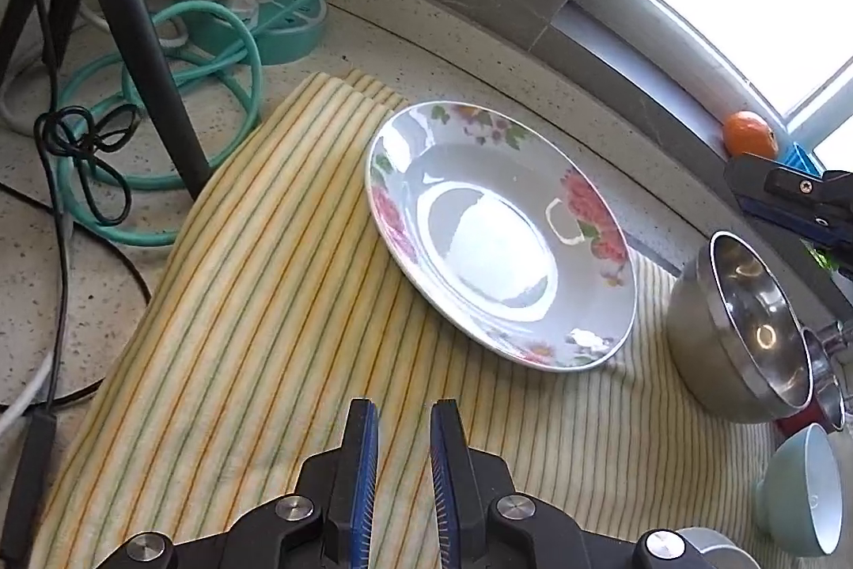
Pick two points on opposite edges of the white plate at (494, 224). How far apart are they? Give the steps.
Actual size ≈ 17.5 cm
Edges: (388, 119), (618, 349)
Size in pixels = √((618 - 388)² + (349 - 119)²) = 325 px
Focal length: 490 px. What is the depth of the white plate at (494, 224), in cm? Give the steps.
Distance from the camera = focal length × actual size / size in pixels = 490 × 17.5 / 325 = 26.4 cm
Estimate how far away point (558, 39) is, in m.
0.393
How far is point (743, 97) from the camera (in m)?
0.466
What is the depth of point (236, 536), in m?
0.072
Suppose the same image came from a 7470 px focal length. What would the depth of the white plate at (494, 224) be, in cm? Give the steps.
Distance from the camera = focal length × actual size / size in pixels = 7470 × 17.5 / 325 = 402.2 cm
